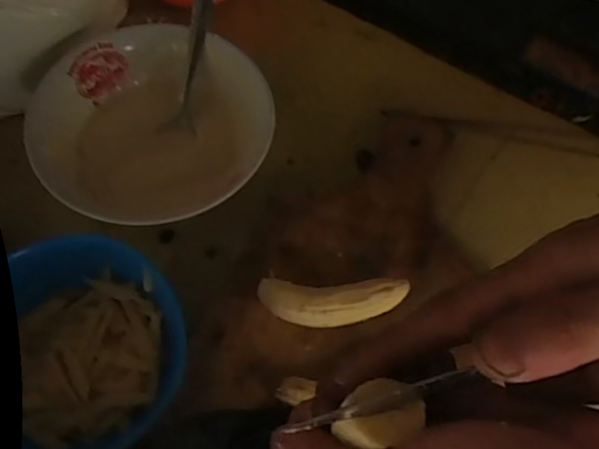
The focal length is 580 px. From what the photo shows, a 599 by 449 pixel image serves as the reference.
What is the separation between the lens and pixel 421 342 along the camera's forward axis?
189 mm

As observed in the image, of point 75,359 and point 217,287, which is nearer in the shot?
point 75,359

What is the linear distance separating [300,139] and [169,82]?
4.25 inches

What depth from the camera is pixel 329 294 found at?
353 mm

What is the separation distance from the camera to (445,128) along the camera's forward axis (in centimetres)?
45.2

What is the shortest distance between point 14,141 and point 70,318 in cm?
17.3

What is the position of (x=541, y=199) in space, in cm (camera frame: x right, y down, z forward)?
(18.0, -1.8, 42.8)

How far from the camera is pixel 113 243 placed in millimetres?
344

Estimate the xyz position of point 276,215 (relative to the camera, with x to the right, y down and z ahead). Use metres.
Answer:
(-0.016, -0.006, 0.399)

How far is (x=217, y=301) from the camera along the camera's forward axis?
0.38 metres

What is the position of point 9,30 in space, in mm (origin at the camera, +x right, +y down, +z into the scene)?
(-201, -135, 400)

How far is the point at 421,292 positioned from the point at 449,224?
0.197 ft

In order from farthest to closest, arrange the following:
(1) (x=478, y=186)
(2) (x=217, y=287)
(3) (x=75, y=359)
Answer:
1. (1) (x=478, y=186)
2. (2) (x=217, y=287)
3. (3) (x=75, y=359)

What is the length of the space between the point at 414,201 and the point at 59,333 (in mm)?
252

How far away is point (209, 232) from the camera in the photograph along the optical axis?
1.338 ft

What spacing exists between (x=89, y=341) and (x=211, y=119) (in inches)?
6.68

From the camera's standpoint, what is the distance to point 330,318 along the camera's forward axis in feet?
1.15

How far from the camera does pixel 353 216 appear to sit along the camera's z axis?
1.317 ft

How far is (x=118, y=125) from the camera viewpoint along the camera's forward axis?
0.42 m

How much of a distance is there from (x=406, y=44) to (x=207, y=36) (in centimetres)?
18.4

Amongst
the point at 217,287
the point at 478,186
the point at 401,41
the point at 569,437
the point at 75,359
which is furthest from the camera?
the point at 401,41

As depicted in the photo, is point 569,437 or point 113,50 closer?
point 569,437

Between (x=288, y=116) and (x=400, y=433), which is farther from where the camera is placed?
(x=288, y=116)
